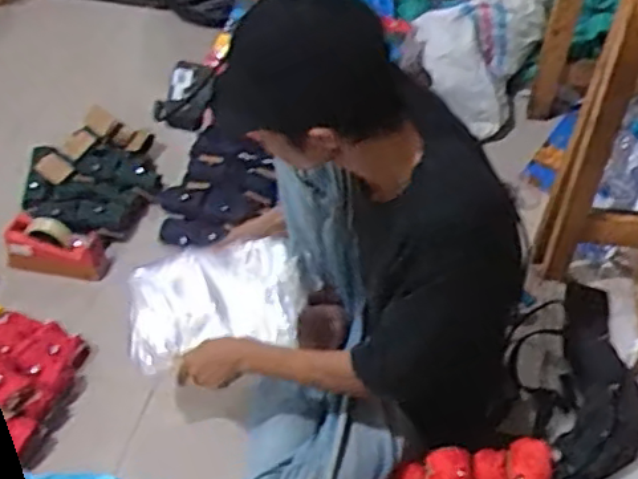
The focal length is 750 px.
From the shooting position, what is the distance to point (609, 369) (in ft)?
3.88

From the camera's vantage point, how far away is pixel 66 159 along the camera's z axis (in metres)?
1.54

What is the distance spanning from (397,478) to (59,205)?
0.83m

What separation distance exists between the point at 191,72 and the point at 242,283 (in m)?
0.42

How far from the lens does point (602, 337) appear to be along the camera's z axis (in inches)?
48.31

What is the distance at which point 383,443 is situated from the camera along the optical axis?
1170 millimetres

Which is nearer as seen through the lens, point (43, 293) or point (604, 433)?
point (604, 433)

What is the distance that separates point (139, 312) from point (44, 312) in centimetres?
29.5

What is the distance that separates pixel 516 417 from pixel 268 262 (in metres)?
0.50

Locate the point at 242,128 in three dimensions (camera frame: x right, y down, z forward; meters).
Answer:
(-0.089, -0.130, 0.871)

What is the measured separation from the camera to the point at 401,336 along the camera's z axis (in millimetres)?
1022

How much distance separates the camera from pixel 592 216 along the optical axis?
1380 mm

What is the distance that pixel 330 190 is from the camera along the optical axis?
1111 millimetres

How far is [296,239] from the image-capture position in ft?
4.07

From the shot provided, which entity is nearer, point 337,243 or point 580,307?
point 337,243

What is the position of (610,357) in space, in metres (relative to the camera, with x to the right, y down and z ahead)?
(0.461, 0.187, 1.189)

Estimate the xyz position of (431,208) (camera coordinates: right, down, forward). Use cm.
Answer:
(16.2, -4.4, 108.0)

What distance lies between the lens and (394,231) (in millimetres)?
1118

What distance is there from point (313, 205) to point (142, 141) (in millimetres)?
561

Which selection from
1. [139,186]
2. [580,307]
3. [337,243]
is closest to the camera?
[337,243]

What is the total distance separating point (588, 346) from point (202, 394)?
64.9 centimetres

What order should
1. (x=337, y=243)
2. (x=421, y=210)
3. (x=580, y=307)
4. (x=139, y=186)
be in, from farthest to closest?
(x=139, y=186)
(x=580, y=307)
(x=337, y=243)
(x=421, y=210)

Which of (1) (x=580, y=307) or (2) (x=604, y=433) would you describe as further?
(1) (x=580, y=307)
